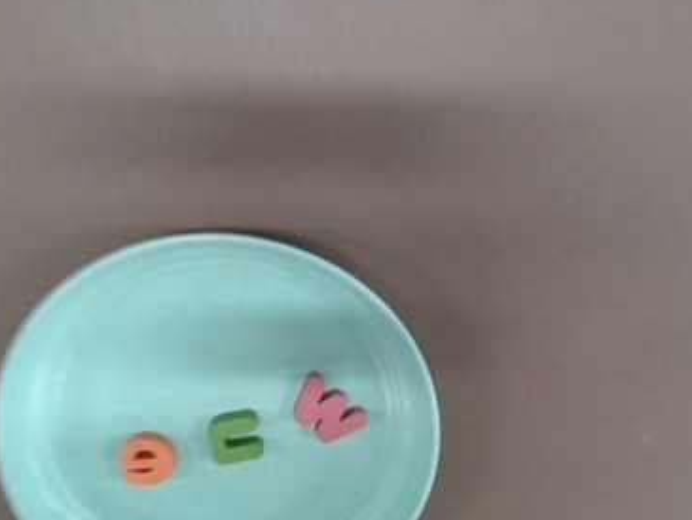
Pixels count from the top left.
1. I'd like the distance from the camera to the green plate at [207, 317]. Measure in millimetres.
333
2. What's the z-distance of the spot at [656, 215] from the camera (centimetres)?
33.6
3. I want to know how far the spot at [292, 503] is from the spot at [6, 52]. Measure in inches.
9.5
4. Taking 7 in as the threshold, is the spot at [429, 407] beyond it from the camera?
Yes.
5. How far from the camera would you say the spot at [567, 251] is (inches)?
13.3
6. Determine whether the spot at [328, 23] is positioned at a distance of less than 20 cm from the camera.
No.
